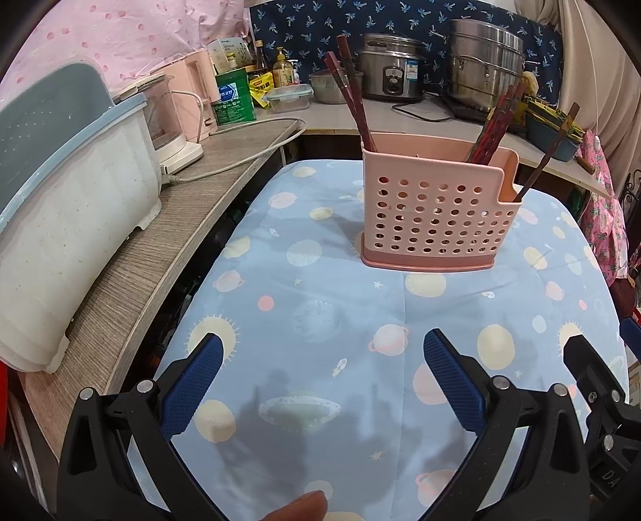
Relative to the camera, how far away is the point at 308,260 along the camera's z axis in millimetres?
314

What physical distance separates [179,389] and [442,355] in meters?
0.102

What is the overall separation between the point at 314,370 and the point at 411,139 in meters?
0.257

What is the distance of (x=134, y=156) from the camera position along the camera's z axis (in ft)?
0.742

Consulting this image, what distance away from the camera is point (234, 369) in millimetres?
227

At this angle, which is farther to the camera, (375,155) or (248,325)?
(248,325)

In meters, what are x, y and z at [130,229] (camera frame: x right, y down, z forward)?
(-0.266, -0.043, 0.267)

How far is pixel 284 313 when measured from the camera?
0.876 feet

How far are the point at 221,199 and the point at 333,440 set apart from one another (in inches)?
12.74

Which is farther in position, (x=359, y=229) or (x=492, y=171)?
(x=359, y=229)

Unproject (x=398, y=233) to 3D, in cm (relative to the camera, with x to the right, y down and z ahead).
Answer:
(8.2, -2.9, 25.4)

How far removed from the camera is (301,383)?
0.214 metres

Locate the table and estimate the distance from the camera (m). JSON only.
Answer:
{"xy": [305, 289], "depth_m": 0.285}

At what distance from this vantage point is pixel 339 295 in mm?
276

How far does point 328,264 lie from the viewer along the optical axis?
1.005 feet

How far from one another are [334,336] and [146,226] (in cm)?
31.2

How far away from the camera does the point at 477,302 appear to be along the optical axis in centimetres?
24.4

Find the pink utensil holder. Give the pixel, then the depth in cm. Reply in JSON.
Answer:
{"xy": [435, 209], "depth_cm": 22.5}
